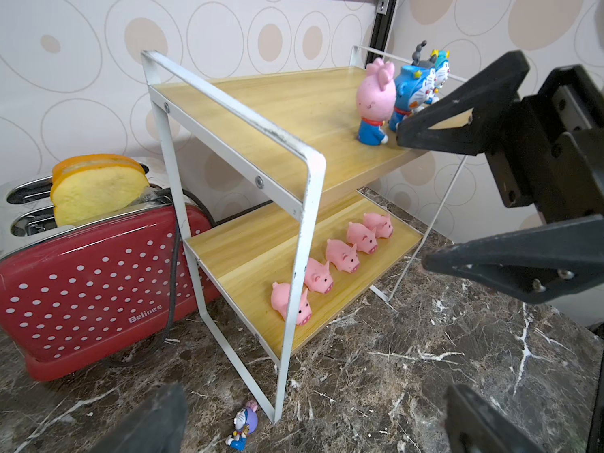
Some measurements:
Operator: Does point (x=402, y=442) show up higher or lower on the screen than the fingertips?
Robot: lower
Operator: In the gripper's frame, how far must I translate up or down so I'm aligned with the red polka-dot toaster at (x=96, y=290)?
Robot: down by 10.7 centimeters
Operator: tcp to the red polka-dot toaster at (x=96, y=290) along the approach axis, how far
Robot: approx. 20.5 centimeters
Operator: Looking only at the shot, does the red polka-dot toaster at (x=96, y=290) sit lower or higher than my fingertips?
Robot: higher
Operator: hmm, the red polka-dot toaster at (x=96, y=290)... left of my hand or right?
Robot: left
